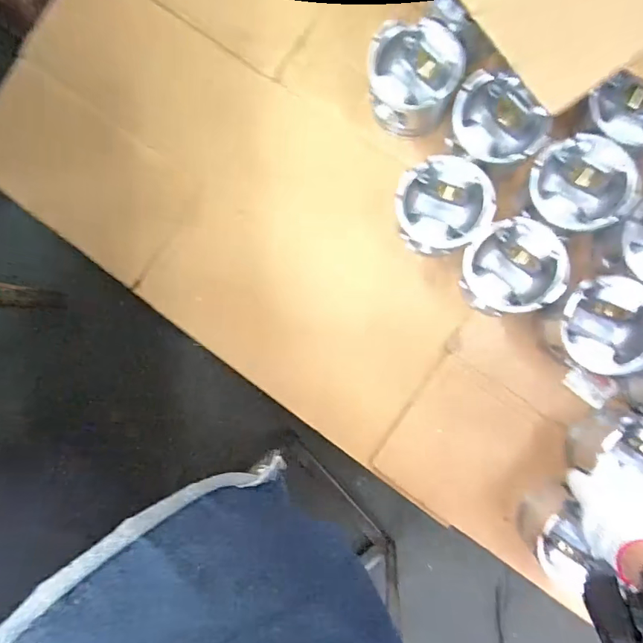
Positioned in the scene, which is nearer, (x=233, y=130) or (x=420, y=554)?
(x=233, y=130)

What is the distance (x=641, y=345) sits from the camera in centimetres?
53.0

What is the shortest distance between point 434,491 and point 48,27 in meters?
0.895

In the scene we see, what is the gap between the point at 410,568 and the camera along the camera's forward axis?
75.8cm

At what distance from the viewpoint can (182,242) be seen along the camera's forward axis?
69.3 cm

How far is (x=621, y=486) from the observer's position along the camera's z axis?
0.511m

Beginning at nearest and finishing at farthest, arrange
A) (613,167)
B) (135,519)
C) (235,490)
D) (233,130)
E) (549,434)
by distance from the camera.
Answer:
1. (135,519)
2. (235,490)
3. (613,167)
4. (549,434)
5. (233,130)

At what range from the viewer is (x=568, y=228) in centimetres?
55.6

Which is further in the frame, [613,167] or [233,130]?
[233,130]

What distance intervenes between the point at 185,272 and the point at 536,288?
0.495 m

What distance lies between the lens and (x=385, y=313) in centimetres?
66.4

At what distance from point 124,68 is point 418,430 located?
70.0 centimetres

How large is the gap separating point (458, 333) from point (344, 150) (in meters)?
0.299

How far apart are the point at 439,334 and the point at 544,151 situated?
0.847 feet

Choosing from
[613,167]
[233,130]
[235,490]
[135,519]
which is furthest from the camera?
[233,130]

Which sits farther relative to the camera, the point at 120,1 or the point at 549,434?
the point at 120,1

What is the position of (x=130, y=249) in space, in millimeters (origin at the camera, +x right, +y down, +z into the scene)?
(-304, -114, 715)

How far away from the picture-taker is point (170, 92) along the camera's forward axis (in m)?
0.676

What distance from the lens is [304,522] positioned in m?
0.422

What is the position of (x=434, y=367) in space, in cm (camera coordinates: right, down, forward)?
(15.9, 6.5, 63.8)

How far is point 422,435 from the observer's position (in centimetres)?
64.1

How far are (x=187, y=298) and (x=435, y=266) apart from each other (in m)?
0.373

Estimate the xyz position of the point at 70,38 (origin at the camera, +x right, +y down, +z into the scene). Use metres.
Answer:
(-0.382, -0.430, 0.688)
